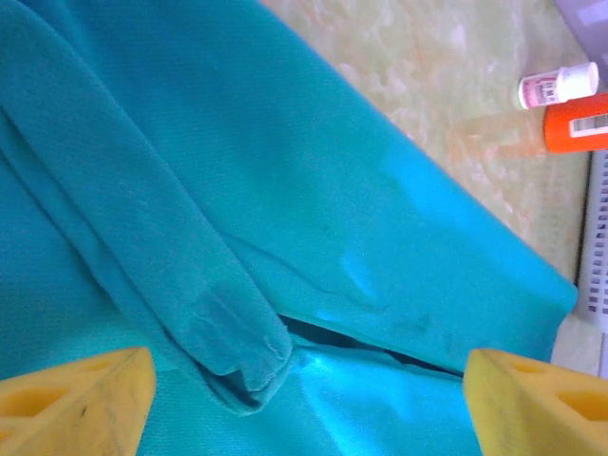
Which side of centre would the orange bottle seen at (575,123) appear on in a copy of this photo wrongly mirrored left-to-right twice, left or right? right
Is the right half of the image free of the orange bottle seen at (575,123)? no
